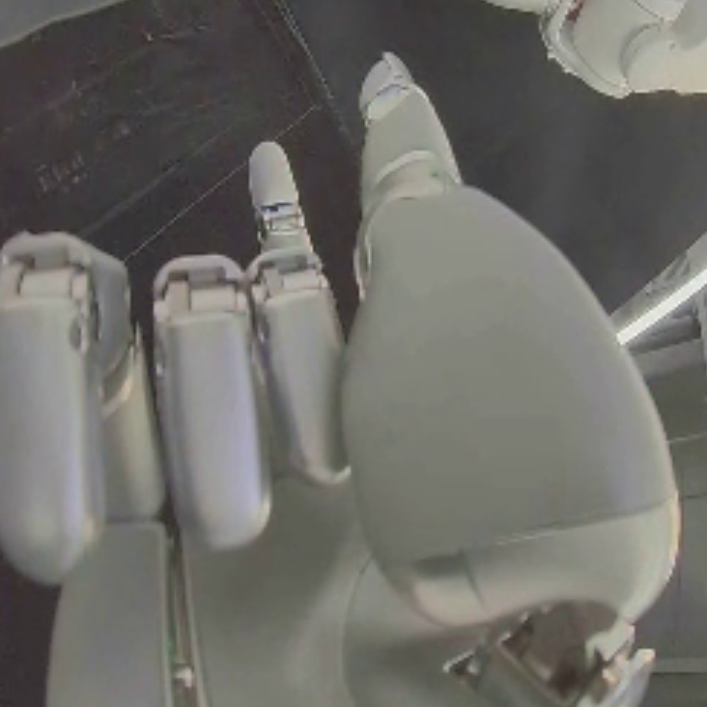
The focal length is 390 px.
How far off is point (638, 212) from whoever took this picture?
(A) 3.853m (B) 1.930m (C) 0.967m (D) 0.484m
(C)

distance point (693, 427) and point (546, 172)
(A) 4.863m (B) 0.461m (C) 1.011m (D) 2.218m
(D)

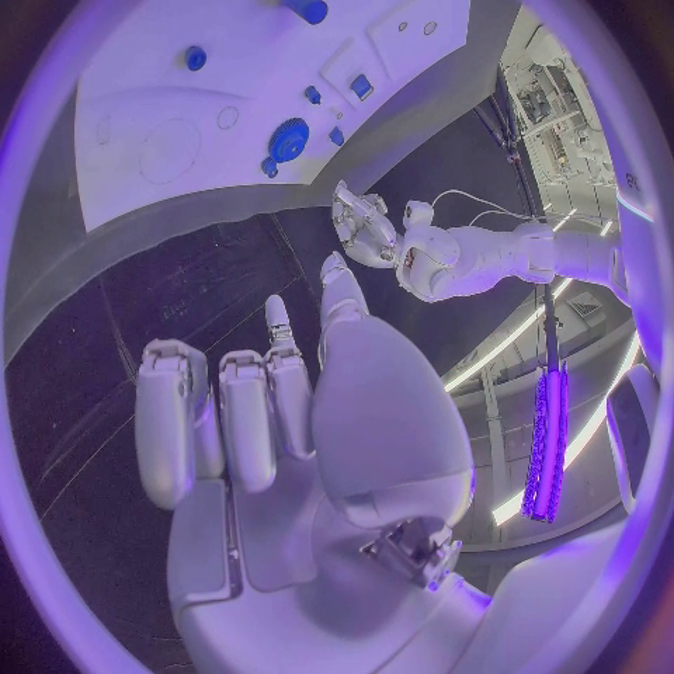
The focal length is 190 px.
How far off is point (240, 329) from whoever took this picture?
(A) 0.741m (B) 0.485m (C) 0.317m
(A)

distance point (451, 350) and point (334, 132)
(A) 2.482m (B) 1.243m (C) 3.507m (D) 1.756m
(B)

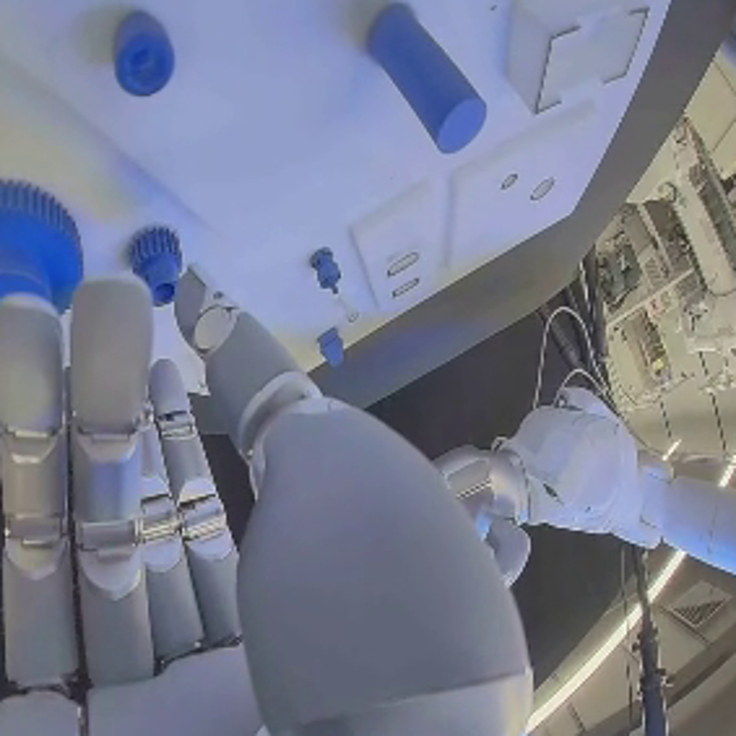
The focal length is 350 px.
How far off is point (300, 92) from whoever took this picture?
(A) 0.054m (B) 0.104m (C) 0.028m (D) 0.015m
(B)

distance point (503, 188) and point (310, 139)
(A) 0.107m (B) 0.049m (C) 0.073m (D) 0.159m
(D)

